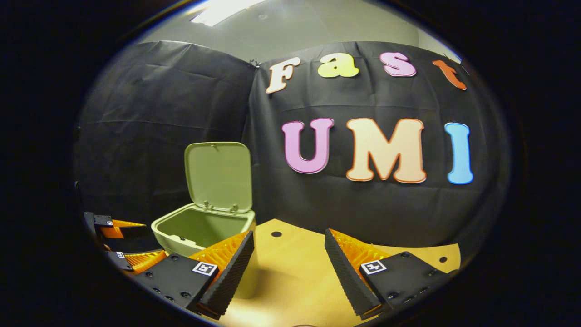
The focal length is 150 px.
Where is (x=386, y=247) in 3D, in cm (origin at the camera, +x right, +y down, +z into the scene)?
(45.6, 36.4, 50.1)

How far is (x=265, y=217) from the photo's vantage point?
0.95 meters

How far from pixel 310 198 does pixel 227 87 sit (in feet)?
3.30

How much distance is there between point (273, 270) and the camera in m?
0.42

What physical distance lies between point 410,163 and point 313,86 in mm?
644

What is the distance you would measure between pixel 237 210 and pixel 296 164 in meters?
0.51

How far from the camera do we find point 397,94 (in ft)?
1.42

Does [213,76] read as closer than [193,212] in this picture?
No

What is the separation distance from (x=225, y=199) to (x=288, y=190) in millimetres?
537

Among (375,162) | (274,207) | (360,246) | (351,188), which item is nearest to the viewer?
(360,246)

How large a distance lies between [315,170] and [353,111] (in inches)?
14.57

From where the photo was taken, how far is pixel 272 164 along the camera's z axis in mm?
870

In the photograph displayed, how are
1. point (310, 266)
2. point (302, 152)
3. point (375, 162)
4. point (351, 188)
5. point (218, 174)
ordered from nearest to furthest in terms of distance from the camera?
1. point (218, 174)
2. point (310, 266)
3. point (375, 162)
4. point (351, 188)
5. point (302, 152)

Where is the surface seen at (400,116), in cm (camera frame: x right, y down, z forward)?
(47.7, -29.1, 44.5)

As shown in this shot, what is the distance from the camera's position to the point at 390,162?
497mm

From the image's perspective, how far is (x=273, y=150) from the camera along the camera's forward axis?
2.804 feet

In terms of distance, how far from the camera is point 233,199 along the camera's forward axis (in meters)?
0.30

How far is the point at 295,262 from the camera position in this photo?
1.550ft

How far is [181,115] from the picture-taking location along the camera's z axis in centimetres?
71.6

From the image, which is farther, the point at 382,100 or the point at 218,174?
the point at 382,100

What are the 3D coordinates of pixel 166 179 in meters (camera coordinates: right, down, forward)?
(-0.788, 0.013, 0.743)

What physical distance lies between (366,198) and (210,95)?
117.0 centimetres

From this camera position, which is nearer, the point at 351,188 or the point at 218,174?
the point at 218,174
